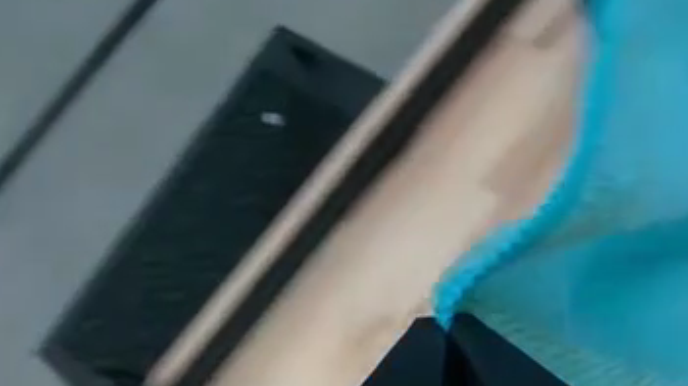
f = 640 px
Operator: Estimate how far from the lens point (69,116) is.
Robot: 189 centimetres.
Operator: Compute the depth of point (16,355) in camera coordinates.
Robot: 167 centimetres.
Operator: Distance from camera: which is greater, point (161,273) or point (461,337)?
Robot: Point (161,273).
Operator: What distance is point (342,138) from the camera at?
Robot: 85 centimetres.
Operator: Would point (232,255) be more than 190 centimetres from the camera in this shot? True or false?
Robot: False.
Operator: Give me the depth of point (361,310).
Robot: 48 centimetres.
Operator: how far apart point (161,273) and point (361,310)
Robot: 48 centimetres.
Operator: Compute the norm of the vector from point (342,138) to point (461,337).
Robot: 76 centimetres.
